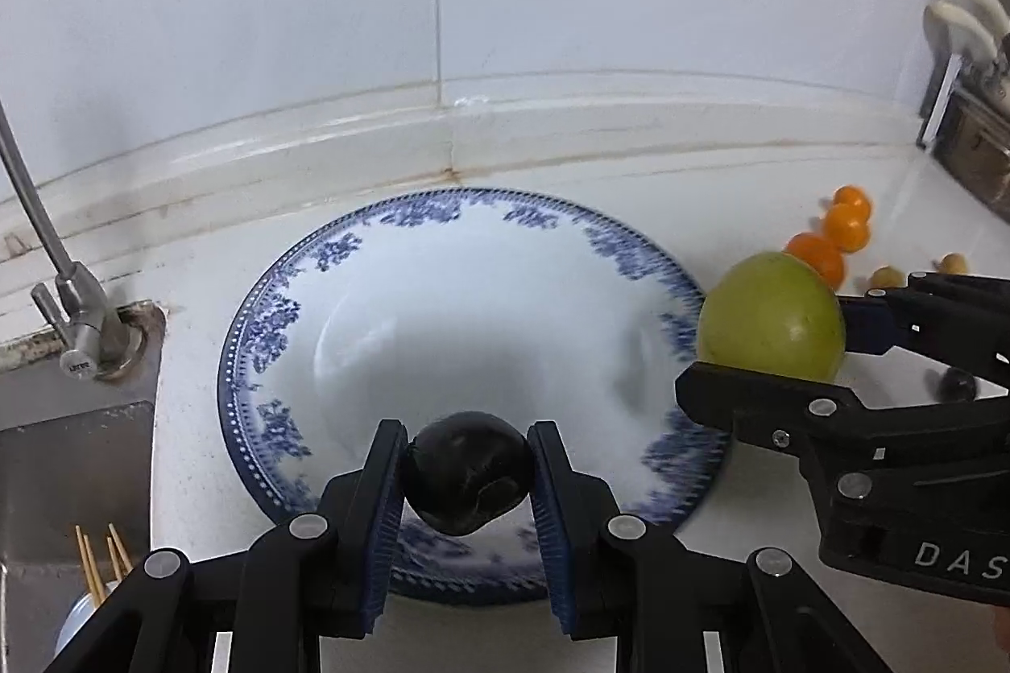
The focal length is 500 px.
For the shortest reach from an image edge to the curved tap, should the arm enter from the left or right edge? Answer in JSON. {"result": "left"}
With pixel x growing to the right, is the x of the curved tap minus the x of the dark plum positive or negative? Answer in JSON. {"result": "negative"}
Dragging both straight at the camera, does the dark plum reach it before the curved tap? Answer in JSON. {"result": "yes"}
